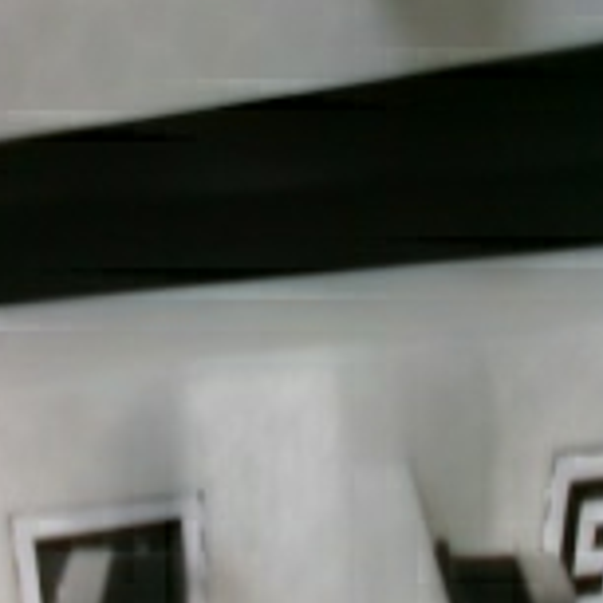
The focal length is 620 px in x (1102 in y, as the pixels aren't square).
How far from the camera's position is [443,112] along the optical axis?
8.9 cm

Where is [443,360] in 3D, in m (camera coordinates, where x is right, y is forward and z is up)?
(0.019, 0.085, -0.004)

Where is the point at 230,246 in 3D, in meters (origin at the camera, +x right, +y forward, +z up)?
(-0.010, 0.089, 0.004)

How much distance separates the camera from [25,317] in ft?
0.279

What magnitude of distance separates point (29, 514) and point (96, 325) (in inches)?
0.65

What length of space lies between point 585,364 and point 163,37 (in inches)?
2.41

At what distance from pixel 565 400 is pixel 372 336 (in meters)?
0.028

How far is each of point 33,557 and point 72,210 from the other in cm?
2.7

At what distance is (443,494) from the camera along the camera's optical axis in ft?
0.294

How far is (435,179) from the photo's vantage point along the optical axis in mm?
91

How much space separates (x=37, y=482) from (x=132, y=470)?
0.012 metres

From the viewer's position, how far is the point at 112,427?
0.081m

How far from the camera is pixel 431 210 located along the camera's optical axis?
0.092 m

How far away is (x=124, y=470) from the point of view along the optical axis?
0.082 metres

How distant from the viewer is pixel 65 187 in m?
0.084

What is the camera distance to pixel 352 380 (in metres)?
0.084

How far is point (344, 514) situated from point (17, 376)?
1.77 inches

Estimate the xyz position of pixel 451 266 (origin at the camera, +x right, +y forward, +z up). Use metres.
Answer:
(0.022, 0.093, 0.003)
